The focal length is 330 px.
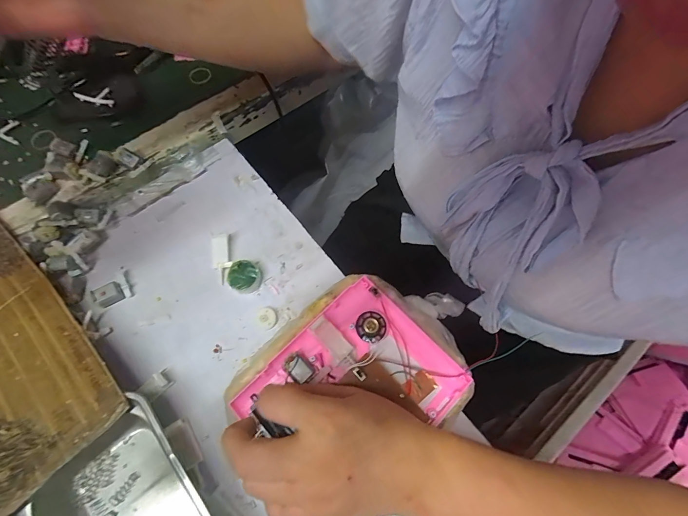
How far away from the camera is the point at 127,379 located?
1.037ft

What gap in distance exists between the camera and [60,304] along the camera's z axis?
320mm

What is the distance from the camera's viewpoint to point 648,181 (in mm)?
173

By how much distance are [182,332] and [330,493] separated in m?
0.219

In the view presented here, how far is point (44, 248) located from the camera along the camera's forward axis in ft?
1.151

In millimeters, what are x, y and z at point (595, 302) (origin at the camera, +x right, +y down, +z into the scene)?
(176, 31, 231)

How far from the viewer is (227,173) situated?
408 millimetres

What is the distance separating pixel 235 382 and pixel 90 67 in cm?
47.5

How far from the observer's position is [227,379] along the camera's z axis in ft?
1.054

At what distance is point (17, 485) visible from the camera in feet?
0.805

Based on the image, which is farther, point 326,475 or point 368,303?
point 368,303

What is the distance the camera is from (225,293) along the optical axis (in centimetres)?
35.5

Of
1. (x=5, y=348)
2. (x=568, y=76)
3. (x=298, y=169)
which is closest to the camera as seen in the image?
(x=568, y=76)

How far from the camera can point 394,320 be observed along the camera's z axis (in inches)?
12.06

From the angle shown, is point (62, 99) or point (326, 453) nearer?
point (326, 453)

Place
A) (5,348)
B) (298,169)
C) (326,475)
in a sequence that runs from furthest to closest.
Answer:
(298,169)
(5,348)
(326,475)

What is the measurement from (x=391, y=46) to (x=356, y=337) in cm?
25.6

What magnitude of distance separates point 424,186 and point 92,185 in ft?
1.222

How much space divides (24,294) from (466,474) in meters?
0.418

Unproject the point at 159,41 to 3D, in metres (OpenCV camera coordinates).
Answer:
(-0.156, -0.183, 0.277)

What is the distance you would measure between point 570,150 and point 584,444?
0.640 meters

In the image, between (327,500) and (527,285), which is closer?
(327,500)

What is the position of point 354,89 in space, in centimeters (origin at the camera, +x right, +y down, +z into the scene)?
(2.6, -40.1, 78.3)
